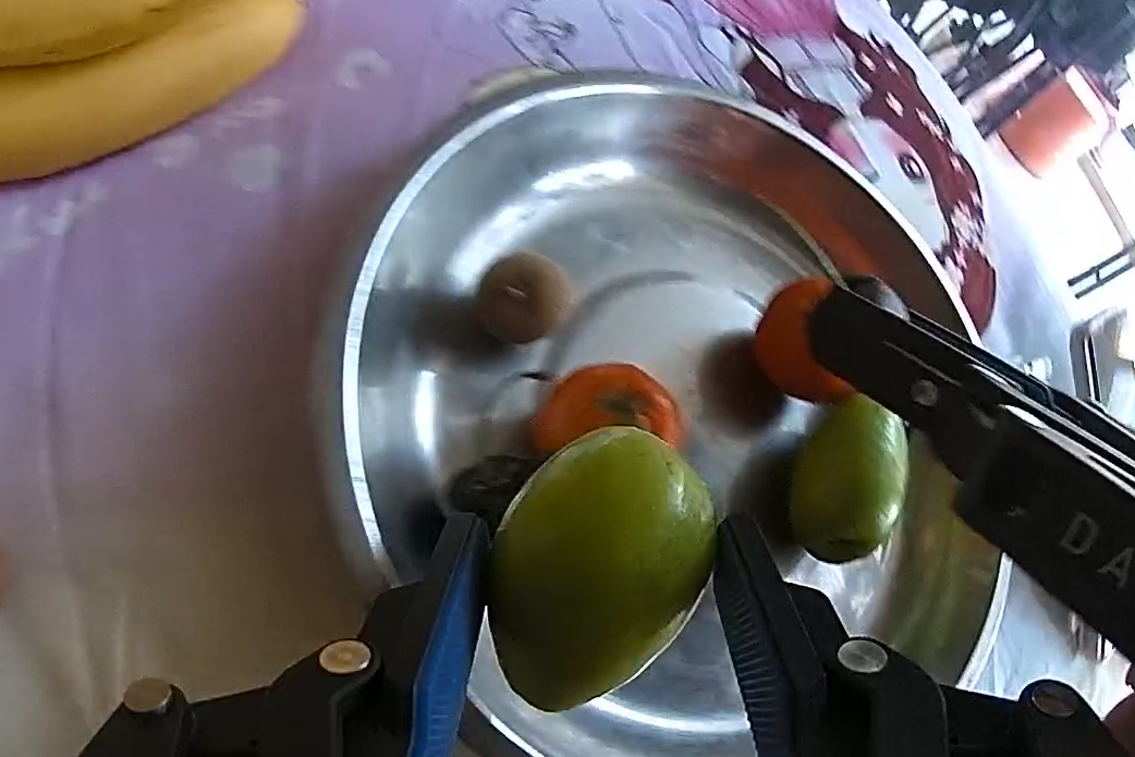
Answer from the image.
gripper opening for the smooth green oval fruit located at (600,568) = 5.0 centimetres
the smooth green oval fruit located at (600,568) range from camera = 10.5 centimetres
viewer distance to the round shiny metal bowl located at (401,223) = 16.0 centimetres
